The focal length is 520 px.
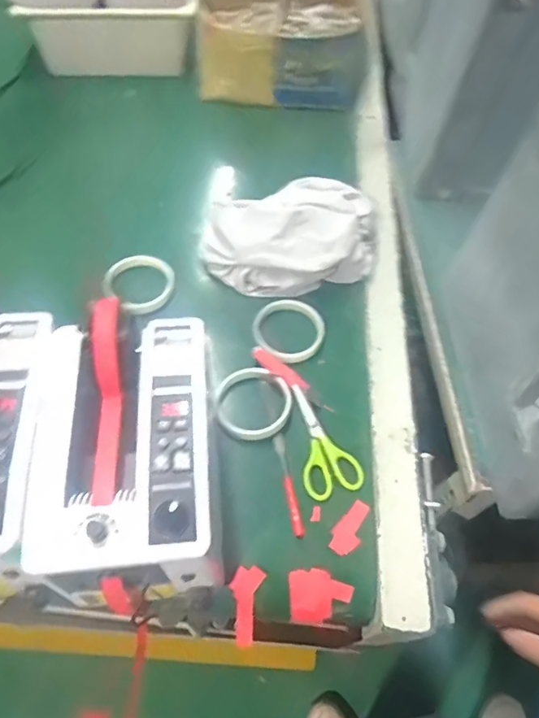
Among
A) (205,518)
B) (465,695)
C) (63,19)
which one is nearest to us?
(205,518)

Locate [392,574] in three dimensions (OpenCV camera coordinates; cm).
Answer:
(11.8, 20.7, 50.0)

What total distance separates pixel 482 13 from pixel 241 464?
599mm

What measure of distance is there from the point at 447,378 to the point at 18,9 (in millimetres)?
855

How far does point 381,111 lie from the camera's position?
35.32 inches

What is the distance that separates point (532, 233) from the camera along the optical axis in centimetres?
54.1

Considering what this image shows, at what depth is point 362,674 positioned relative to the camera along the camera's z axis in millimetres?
1090

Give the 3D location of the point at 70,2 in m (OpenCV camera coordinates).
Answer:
(-0.318, -0.568, 0.837)

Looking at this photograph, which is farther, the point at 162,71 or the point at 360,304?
the point at 162,71

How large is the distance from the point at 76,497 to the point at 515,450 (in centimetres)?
43.0

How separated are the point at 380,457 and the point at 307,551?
126mm

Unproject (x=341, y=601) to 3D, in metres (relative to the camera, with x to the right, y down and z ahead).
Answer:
(0.068, 0.230, 0.494)

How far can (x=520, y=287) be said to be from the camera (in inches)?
23.07

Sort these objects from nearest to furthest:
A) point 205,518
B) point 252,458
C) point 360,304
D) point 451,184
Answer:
point 205,518
point 252,458
point 360,304
point 451,184

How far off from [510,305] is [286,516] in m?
0.35

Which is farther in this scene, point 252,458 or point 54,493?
point 252,458

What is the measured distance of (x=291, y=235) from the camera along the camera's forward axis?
0.64m

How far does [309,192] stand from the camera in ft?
2.25

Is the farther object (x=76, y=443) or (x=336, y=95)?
(x=336, y=95)

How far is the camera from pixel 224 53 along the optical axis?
2.718 ft

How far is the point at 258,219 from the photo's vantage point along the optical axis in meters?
0.66

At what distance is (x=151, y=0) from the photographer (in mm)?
861

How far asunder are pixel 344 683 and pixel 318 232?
94.2 cm
